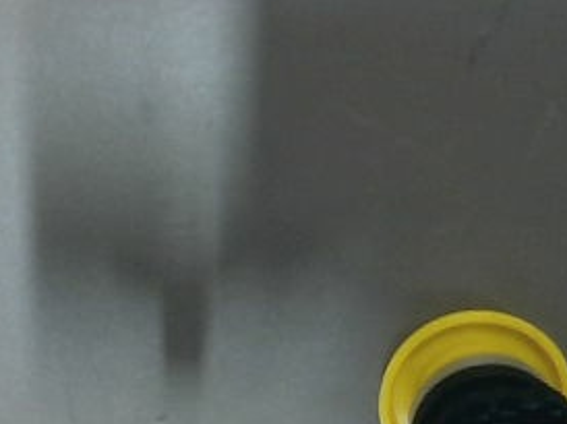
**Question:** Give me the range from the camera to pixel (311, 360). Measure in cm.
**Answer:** 19.7 centimeters.

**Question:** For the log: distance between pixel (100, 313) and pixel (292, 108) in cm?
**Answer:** 5.6 centimeters.

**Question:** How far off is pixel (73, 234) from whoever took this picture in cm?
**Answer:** 19.0 centimeters.

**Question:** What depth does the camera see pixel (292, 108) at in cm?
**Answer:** 18.3 centimeters.

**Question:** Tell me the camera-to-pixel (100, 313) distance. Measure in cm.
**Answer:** 19.4 centimeters.

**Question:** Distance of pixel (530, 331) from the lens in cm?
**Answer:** 19.3 centimeters.

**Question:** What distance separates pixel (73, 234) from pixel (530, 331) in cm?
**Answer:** 9.3 centimeters.

